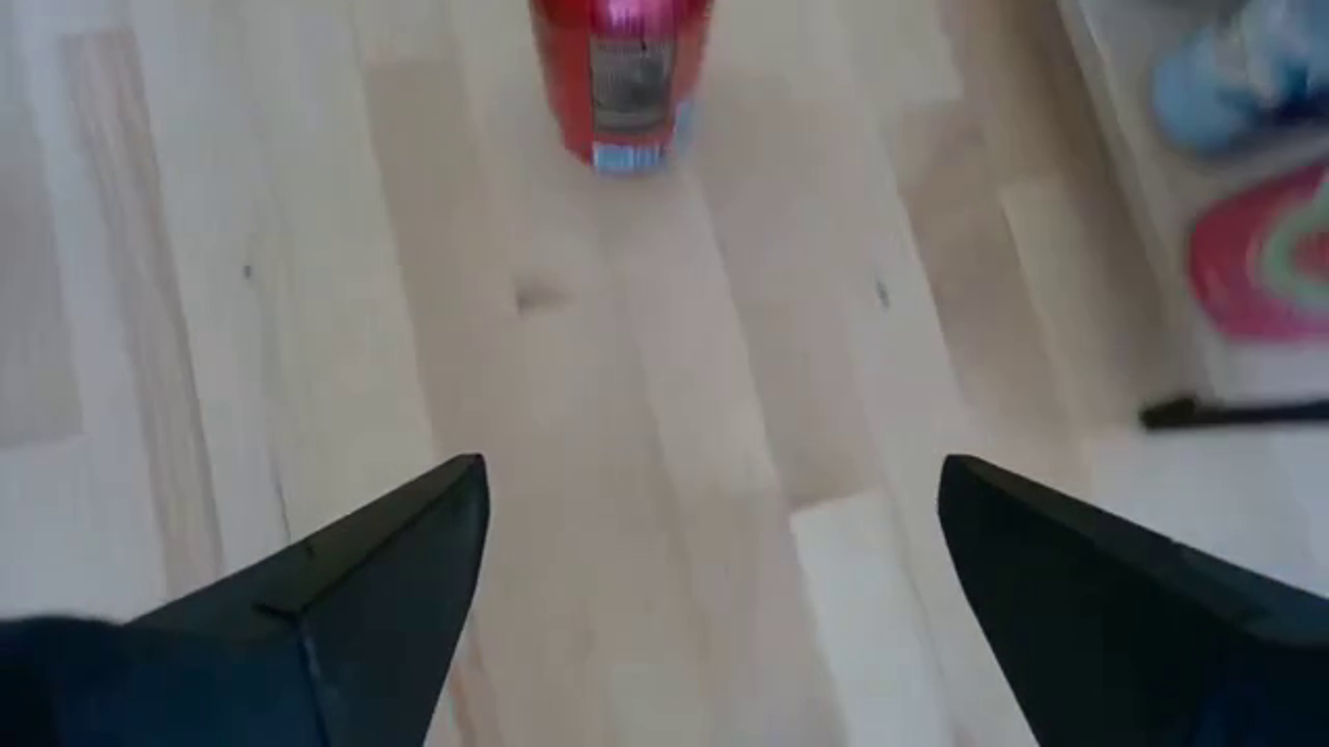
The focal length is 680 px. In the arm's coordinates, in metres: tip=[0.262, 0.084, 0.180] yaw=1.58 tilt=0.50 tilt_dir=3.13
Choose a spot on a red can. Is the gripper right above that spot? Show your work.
Red can: pixel (619, 44)
Spot straight below the gripper: (684, 479)
Gap right in the picture ≈ -0.025 m
Gap up in the picture ≈ 0.133 m
Picture right, in the arm's axes = (cos(yaw), sin(yaw)) = (cos(1.58), sin(1.58)) = (-0.009, 1.000)
Picture up, in the arm's axes = (-sin(yaw), cos(yaw)) = (-1.000, -0.009)
Move = gap right × picture right + gap up × picture up = -0.025 × (-0.009, 1.000) + 0.133 × (-1.000, -0.009) = (-0.133, -0.026) m
New position = tip + move = (0.262, 0.084) + (-0.133, -0.026) = (0.129, 0.058) m
Length of the move = √((-0.133)² + (-0.026)²) = 0.136 m
Lined up (within 0.02 m)? 0.136 ≥ 0.02, so no
